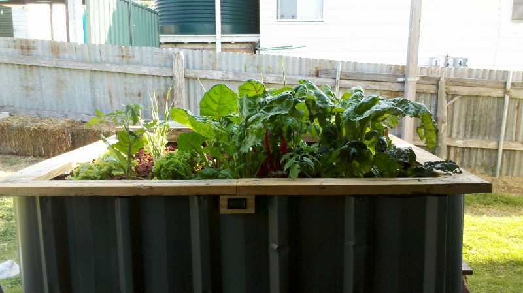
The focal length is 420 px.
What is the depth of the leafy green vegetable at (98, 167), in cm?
134.0
